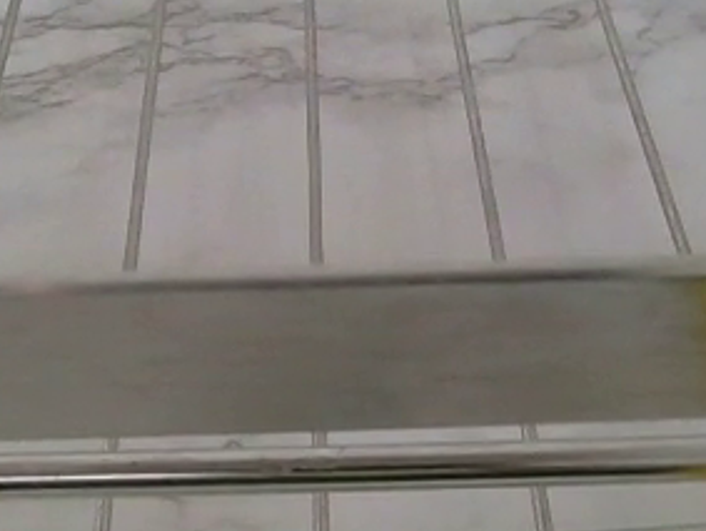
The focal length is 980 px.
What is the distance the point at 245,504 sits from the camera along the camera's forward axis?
0.161 metres

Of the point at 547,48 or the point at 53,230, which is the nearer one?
the point at 53,230

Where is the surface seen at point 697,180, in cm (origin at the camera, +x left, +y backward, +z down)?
(-7.2, -20.7, -1.8)

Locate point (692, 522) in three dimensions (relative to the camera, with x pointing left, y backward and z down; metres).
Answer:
(-0.055, -0.160, 0.042)

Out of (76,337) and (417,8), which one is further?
(417,8)

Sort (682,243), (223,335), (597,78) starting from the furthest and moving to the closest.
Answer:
1. (597,78)
2. (682,243)
3. (223,335)

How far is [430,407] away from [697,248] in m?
0.139

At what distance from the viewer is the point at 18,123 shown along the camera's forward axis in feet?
0.711

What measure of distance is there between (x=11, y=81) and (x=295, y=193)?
7.6cm

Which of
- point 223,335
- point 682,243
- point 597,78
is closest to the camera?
point 223,335

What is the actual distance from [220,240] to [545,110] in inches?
3.10

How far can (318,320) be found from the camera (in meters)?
0.066

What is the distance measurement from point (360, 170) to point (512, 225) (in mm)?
34

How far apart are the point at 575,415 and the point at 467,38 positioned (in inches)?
6.81

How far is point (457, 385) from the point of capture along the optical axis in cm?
7.1

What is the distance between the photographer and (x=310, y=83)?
0.734ft

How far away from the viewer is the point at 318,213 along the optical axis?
197 millimetres

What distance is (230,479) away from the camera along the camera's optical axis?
0.076 m

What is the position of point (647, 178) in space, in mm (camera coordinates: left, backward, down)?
(-62, -208, -18)

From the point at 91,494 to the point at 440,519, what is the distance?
0.093 meters

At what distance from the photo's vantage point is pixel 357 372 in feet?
0.228

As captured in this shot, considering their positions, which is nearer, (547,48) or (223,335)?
(223,335)

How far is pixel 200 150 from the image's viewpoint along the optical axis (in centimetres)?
21.2
